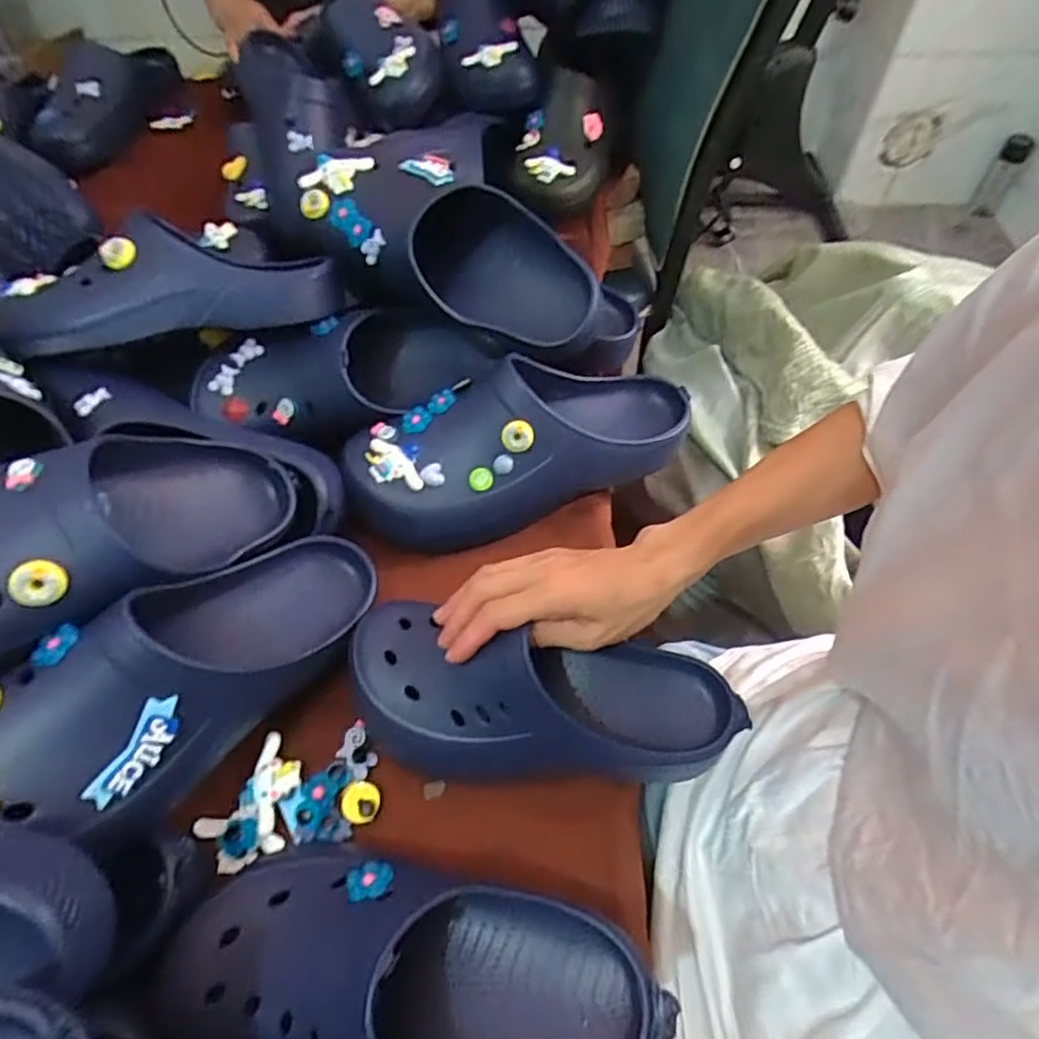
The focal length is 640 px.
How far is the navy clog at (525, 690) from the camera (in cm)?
42.5
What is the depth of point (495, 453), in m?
0.50
